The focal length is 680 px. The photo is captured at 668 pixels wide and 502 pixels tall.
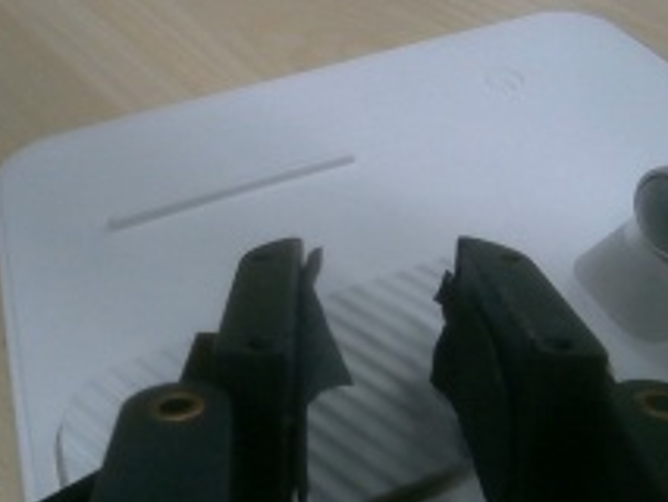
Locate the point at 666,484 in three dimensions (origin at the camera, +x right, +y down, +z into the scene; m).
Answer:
(0.027, 0.019, 0.056)

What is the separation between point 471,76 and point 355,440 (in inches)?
4.70

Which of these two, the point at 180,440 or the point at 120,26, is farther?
the point at 120,26

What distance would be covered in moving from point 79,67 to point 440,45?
0.109m

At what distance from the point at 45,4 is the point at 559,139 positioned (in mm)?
176

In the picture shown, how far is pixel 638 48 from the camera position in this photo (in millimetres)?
189

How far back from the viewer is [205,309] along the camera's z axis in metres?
0.117

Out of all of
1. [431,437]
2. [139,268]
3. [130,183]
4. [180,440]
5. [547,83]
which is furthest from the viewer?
[547,83]

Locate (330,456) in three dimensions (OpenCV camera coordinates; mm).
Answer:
(0, 27, 89)

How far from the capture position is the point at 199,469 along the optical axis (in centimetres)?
5.8

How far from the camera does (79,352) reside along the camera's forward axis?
0.109 meters

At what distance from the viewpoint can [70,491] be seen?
0.212ft

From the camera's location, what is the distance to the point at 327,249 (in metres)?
0.127

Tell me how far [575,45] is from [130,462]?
0.172 m

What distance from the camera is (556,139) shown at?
161mm

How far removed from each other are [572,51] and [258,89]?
0.086 m

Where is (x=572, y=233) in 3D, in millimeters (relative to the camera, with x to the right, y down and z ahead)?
(45, -3, 130)

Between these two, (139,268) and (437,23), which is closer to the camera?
(139,268)

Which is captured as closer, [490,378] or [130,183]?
[490,378]

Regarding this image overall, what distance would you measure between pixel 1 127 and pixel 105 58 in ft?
0.132

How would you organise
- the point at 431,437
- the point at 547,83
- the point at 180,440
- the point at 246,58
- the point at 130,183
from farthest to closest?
the point at 246,58, the point at 547,83, the point at 130,183, the point at 431,437, the point at 180,440

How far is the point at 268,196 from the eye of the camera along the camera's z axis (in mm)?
146

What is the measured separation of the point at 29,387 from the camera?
11.6 cm
